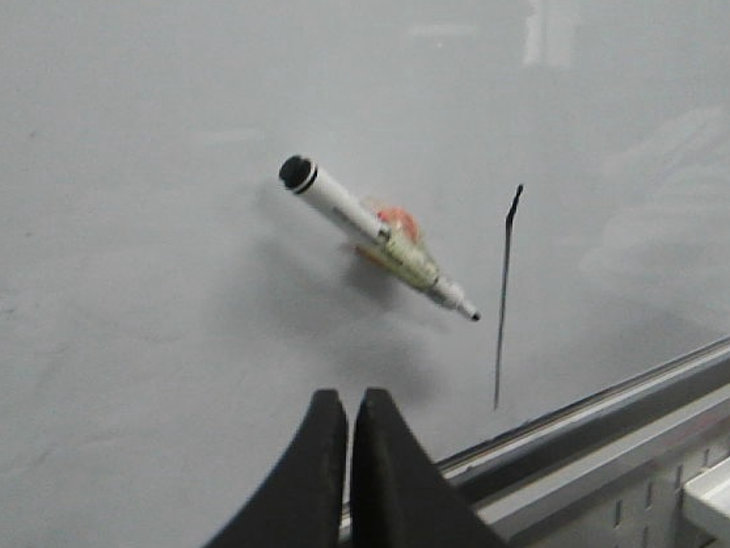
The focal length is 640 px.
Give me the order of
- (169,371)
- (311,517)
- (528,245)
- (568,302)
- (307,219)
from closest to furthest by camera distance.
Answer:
(311,517) → (169,371) → (307,219) → (528,245) → (568,302)

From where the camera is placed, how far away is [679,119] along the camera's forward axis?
1.372 feet

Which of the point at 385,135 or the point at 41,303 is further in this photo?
the point at 385,135

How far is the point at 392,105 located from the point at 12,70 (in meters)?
0.154

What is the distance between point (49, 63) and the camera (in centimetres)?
21.1

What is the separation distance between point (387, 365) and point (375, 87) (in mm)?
136

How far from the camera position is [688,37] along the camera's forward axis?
1.326 ft

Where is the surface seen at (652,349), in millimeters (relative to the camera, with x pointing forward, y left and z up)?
(463, -201, -53)

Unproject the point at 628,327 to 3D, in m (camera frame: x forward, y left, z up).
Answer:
(0.439, -0.176, -0.035)

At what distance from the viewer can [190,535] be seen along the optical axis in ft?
0.933

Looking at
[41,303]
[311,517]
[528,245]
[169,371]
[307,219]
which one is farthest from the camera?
[528,245]

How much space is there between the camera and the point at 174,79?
0.235 meters

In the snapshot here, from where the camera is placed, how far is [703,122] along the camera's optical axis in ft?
1.424

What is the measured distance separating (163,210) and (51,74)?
5.9 cm

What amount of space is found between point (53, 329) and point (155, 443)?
0.065 metres

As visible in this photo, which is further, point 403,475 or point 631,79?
point 631,79

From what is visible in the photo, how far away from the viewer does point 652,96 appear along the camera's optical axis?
397 mm

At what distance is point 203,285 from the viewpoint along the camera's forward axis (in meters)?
0.260

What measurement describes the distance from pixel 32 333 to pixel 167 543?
0.111 meters

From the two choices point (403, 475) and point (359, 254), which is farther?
point (359, 254)

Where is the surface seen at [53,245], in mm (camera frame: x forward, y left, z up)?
(225, 109, 10)

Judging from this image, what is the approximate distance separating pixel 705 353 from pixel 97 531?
44.3 centimetres

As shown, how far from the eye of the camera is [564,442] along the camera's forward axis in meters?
0.427
